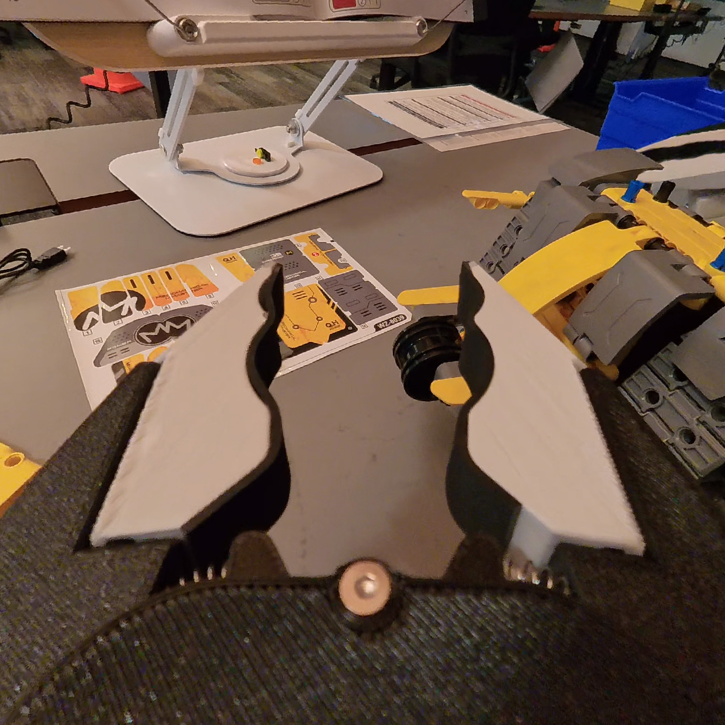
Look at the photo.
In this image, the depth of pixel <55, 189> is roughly 0.354m.
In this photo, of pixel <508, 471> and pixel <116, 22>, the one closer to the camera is pixel <508, 471>.
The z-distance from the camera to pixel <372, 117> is 0.565m.
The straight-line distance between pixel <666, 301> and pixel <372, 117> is 0.545m.
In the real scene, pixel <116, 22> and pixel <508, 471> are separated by 0.288m, point to point.
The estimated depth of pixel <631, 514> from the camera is 0.067m.
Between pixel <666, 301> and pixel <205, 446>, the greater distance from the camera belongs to pixel <666, 301>.
